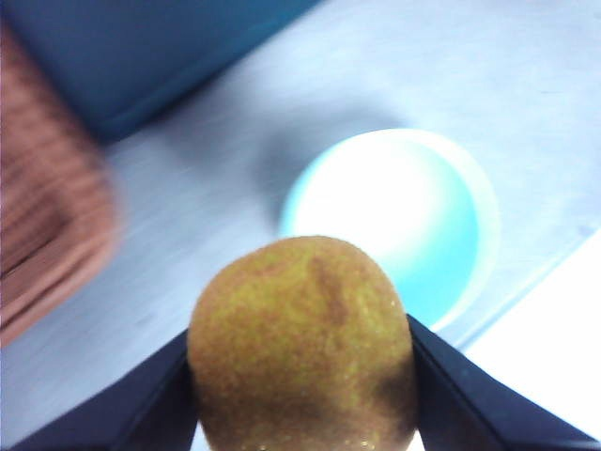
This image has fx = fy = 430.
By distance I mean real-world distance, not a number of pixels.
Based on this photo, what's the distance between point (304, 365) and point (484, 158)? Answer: approximately 26.9 centimetres
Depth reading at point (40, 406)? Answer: approximately 26.5 centimetres
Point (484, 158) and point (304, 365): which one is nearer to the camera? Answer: point (304, 365)
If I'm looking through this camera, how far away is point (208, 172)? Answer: approximately 27.7 centimetres
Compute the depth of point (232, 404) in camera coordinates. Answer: approximately 8.3 centimetres
